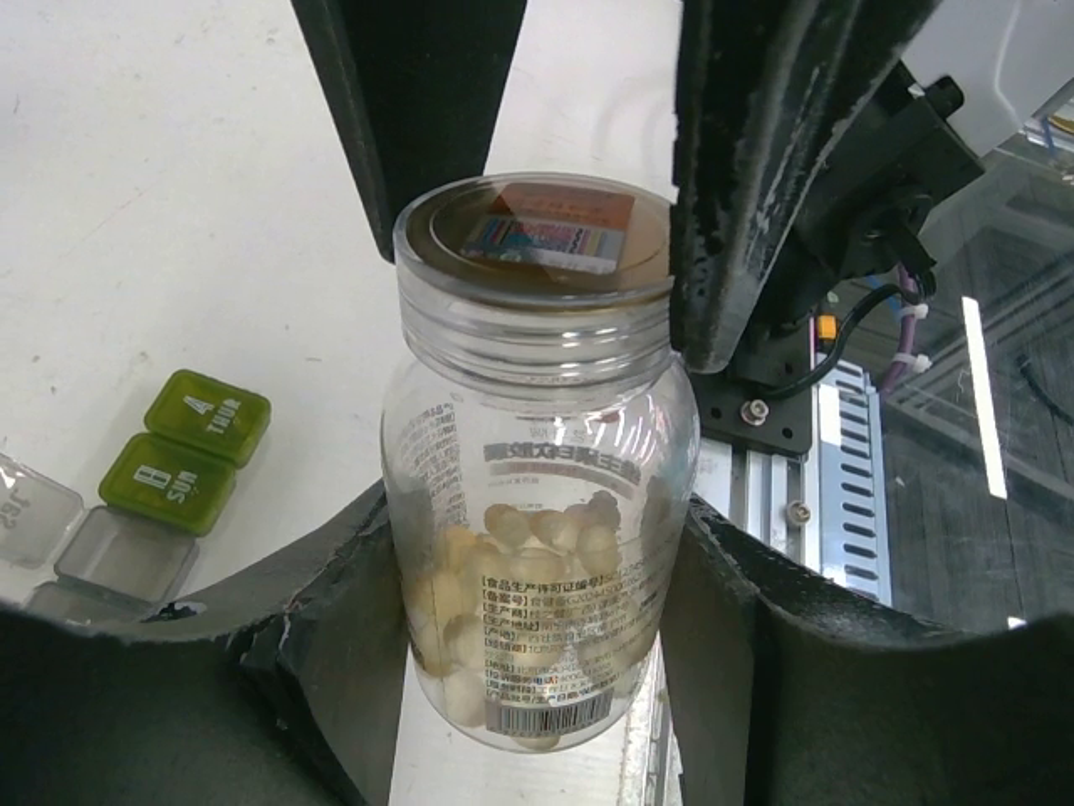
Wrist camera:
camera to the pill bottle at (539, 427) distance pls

83 mm

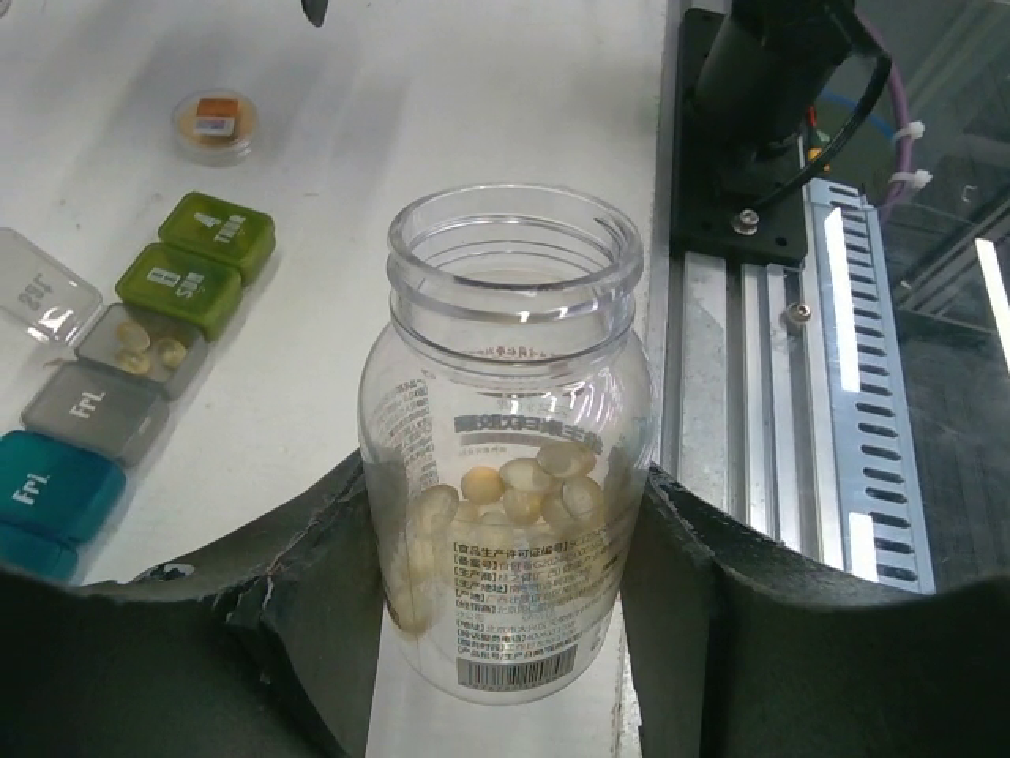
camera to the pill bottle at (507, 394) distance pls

86 mm

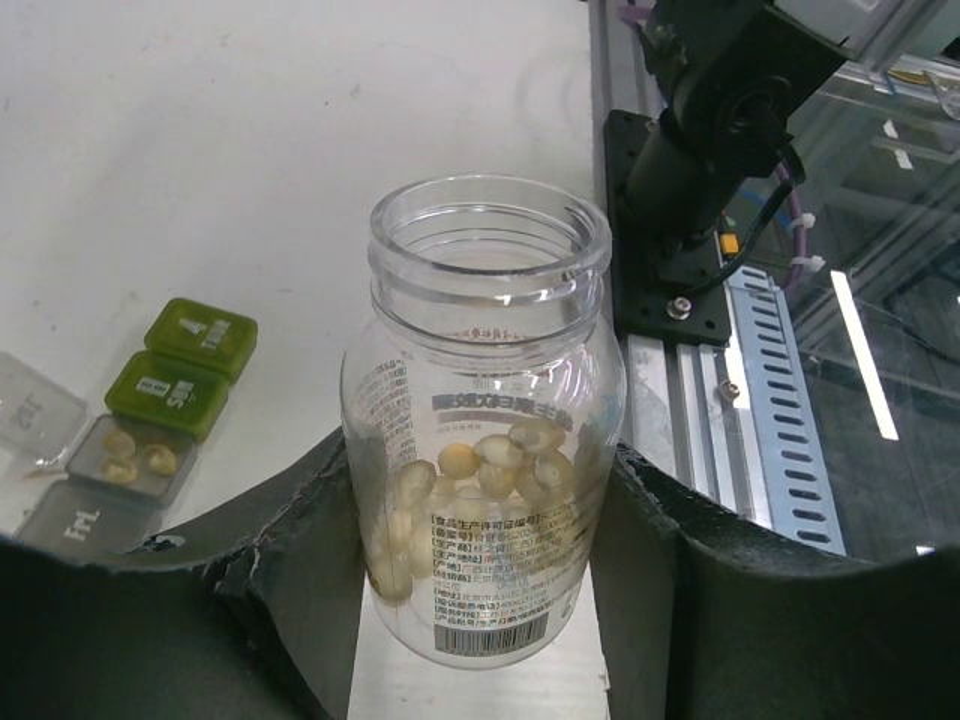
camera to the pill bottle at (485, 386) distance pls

86 mm

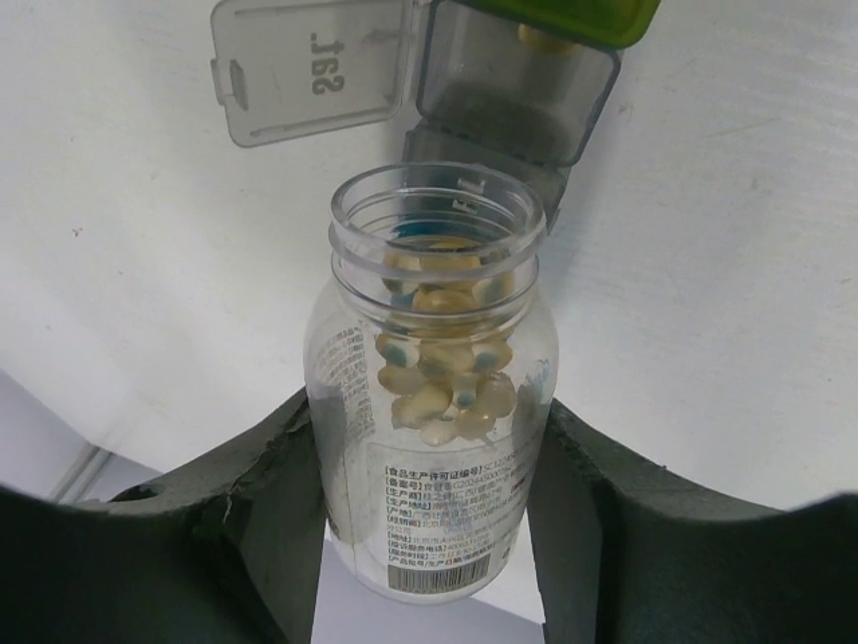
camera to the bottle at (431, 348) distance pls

89 mm

